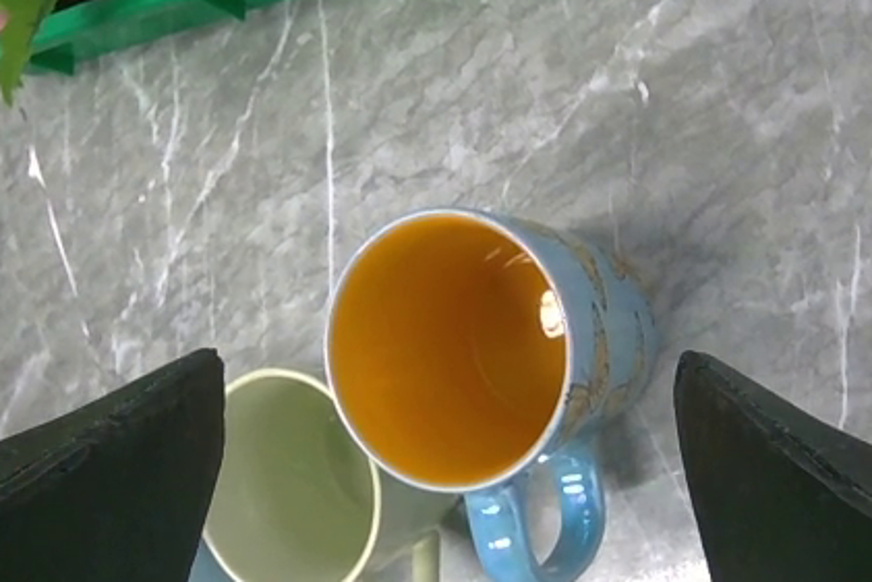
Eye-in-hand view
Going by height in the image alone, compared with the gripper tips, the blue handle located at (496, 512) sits lower.
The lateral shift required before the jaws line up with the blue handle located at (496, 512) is 0.01 metres right.
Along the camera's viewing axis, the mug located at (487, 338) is 0.35 metres out.
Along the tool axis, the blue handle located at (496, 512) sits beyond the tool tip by 0.02 metres.
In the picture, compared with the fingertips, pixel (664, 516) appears lower.
